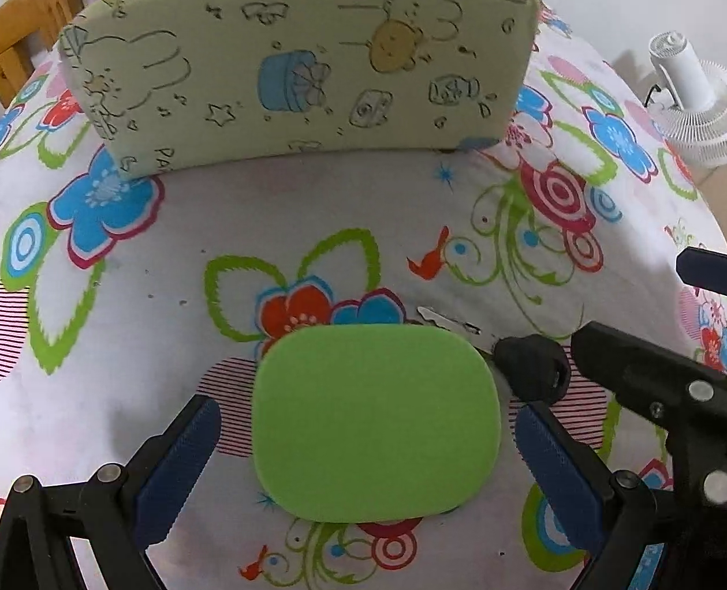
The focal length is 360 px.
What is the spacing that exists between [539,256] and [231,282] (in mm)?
145

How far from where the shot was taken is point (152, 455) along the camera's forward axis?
7.1 centimetres

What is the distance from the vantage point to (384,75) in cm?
12.5

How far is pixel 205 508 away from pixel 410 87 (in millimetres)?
189

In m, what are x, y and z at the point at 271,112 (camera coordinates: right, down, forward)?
(-0.040, -0.079, 0.135)

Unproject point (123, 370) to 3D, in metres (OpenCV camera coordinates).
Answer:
(-0.100, 0.031, 0.121)

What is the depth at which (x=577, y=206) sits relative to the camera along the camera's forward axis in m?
0.180

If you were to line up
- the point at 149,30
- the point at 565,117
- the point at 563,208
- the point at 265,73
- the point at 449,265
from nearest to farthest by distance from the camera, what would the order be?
the point at 149,30 → the point at 265,73 → the point at 449,265 → the point at 563,208 → the point at 565,117

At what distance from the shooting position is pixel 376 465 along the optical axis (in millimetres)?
114

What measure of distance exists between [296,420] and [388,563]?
0.067 m

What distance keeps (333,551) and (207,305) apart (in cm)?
10.9

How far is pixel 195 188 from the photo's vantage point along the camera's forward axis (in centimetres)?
15.7

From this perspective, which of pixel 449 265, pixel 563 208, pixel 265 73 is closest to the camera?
pixel 265 73

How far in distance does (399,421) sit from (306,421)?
33 millimetres

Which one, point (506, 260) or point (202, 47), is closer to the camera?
point (202, 47)

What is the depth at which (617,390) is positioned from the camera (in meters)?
0.077

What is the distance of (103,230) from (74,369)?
7.2 centimetres

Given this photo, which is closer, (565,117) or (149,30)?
(149,30)

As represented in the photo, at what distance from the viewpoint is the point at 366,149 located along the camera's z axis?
0.174 metres

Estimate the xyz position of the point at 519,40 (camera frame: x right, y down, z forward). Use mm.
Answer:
(65, -106, 109)

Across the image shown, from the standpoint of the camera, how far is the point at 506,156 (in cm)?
18.8

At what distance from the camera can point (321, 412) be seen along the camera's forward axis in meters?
0.119

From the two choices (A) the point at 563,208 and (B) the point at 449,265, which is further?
(A) the point at 563,208
